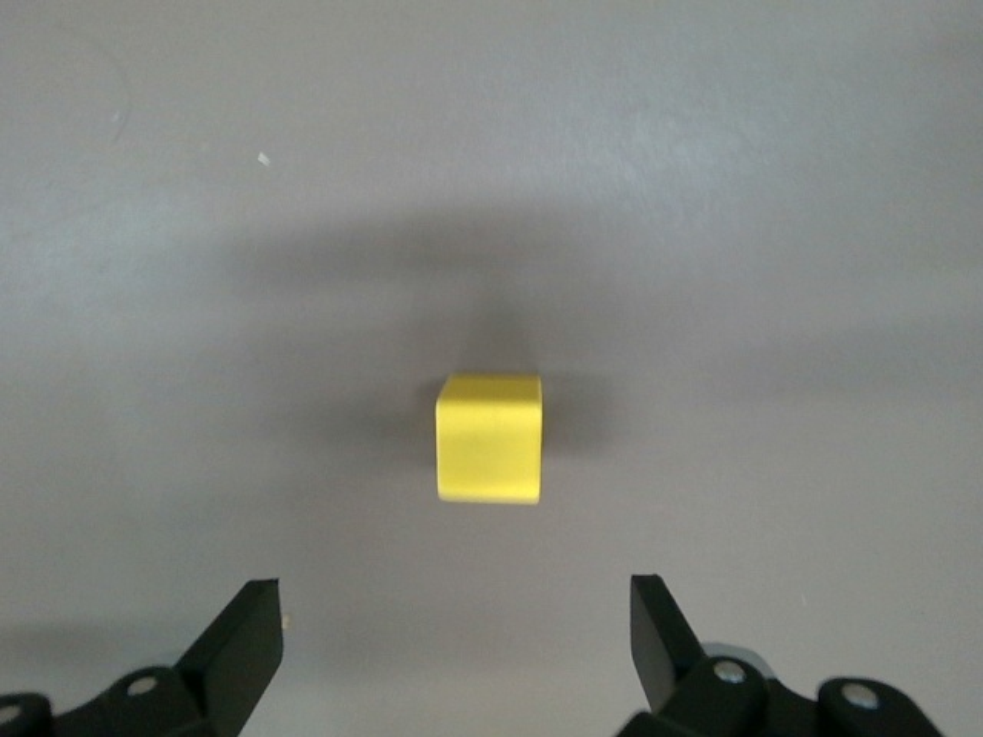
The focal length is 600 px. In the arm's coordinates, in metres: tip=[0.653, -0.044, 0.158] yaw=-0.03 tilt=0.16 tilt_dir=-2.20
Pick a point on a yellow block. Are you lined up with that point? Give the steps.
Yellow block: at (489, 415)
Where the gripper would land: (492, 436)
Error right in the image ≈ -0.001 m
Error up in the image ≈ 0.011 m
Image right, in the arm's axes = (cos(yaw), sin(yaw)) = (cos(-0.03), sin(-0.03)) = (1.000, -0.030)
Image up, in the arm's axes = (-sin(yaw), cos(yaw)) = (0.030, 1.000)
Move = error right × image right + error up × image up = -0.001 × (1.000, -0.030) + 0.011 × (0.030, 1.000) = (-0.001, 0.011) m
New position = tip + move = (0.653, -0.044) + (-0.001, 0.011) = (0.652, -0.033) m
Length of the move = √((-0.001)² + 0.011²) = 0.011 m
Lined up (within 0.02 m)? 0.011 < 0.02, so yes
